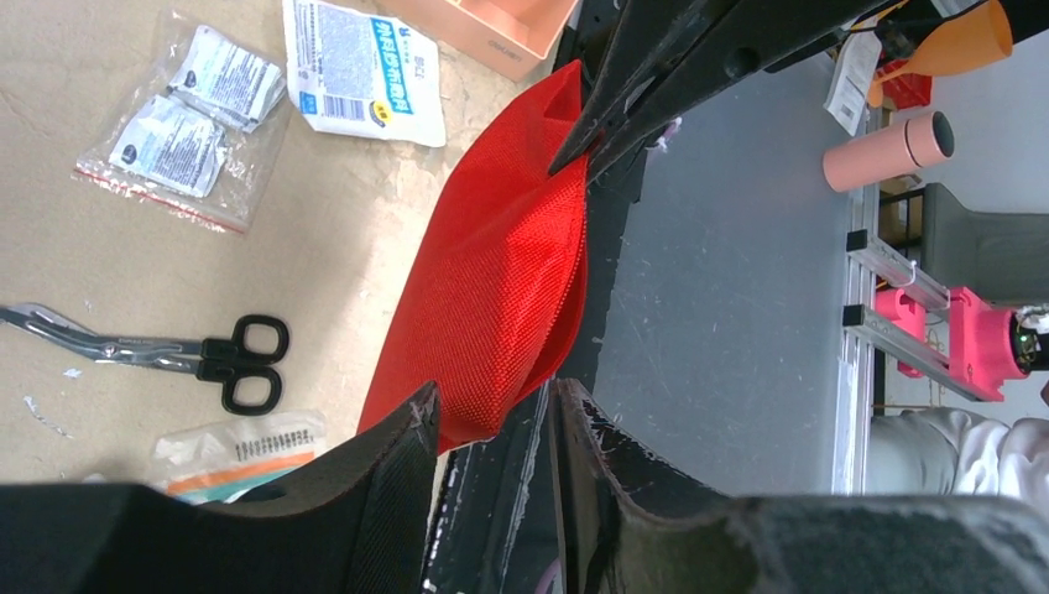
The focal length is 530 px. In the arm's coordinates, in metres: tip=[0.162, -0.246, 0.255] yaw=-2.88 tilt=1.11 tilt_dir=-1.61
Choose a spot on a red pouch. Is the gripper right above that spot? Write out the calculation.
Red pouch: pixel (490, 308)
Where the gripper would land: (504, 391)
Gap right in the picture ≈ -0.002 m
Gap up in the picture ≈ 0.025 m
Picture right, in the arm's axes = (cos(yaw), sin(yaw)) = (cos(-2.88), sin(-2.88)) = (-0.966, -0.259)
Picture up, in the arm's axes = (-sin(yaw), cos(yaw)) = (0.259, -0.966)
Move = gap right × picture right + gap up × picture up = -0.002 × (-0.966, -0.259) + 0.025 × (0.259, -0.966) = (0.008, -0.024) m
Target = tip + move = (0.162, -0.246) + (0.008, -0.024) = (0.170, -0.270) m
Length of the move = √(0.008² + (-0.024)²) = 0.025 m
Lined up (within 0.02 m)? 0.025 ≥ 0.02, so no
